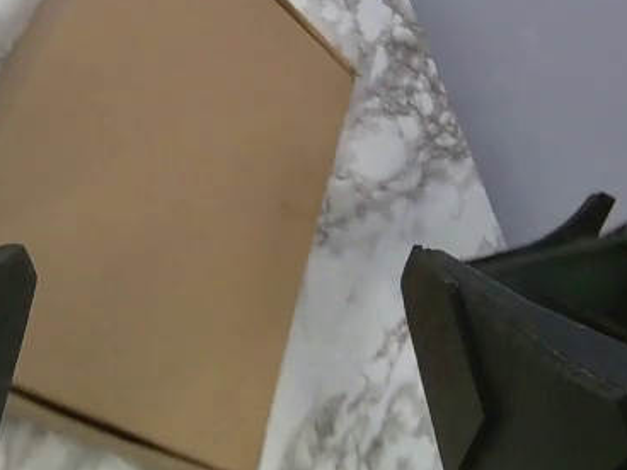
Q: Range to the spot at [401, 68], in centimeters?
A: 60.2 centimeters.
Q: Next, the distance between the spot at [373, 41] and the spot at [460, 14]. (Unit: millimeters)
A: 119 millimeters.
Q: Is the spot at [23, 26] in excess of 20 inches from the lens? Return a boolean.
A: False
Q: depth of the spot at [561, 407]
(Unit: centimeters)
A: 8.4 centimeters.
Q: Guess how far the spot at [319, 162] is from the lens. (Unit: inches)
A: 15.5 inches.
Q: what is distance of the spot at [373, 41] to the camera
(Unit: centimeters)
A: 57.4 centimeters.
